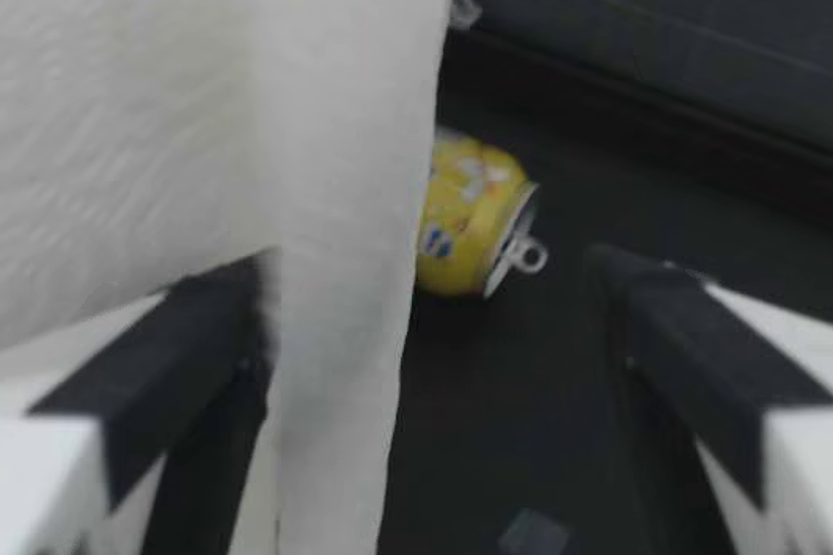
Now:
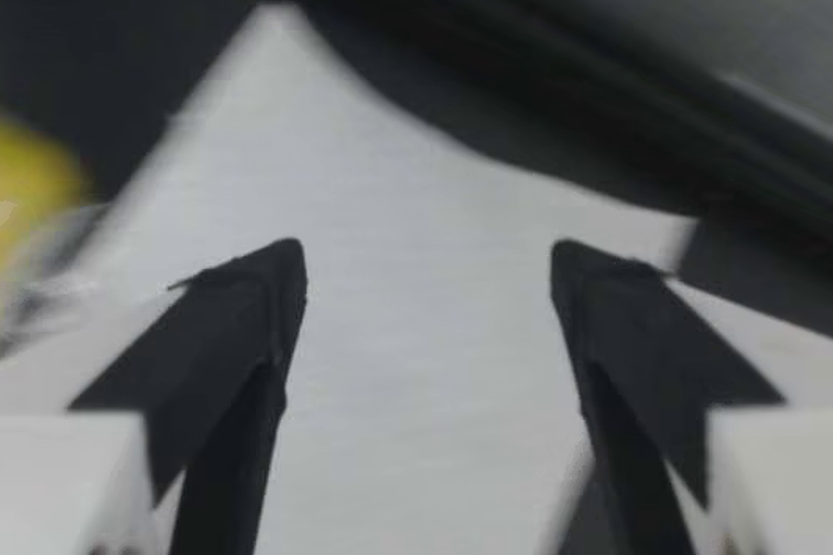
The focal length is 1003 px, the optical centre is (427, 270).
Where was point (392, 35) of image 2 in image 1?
[632, 143]
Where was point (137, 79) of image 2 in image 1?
hidden
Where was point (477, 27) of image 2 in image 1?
[683, 135]
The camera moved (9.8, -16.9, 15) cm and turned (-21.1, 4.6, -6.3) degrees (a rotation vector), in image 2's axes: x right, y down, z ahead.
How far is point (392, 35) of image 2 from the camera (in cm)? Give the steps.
Same point in image 1: (632, 143)
Lens distortion: small
Without the rotation = (632, 143) rotated by (21.1, -4.6, 6.3) degrees = (604, -242)
Disparity in y = -242 - 35 = -277 px
Pixels from centre = -242 - 270 = -512 px
Depth = (focal length × move down - pixels from centre × move ahead) / disparity = (1003 × (-16.9) - (-512) × 15) / (-277) = (-16950.7 - (-7680)) / (-277) = -9270.7 / (-277) = 33.5 cm
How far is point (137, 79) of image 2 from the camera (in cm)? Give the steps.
Same point in image 1: hidden, so can't triangulate
Depth ≈ 30.7 cm
